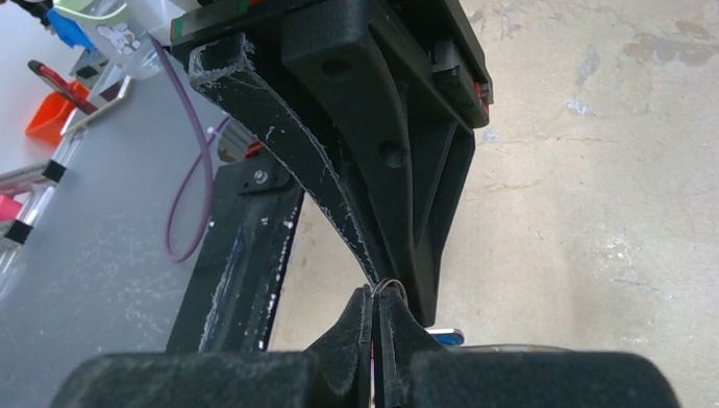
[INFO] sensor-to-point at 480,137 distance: 366mm
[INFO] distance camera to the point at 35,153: 2474mm
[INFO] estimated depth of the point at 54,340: 517mm
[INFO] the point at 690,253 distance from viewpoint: 247mm
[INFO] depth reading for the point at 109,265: 538mm
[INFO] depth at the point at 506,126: 358mm
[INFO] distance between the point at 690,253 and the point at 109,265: 562mm
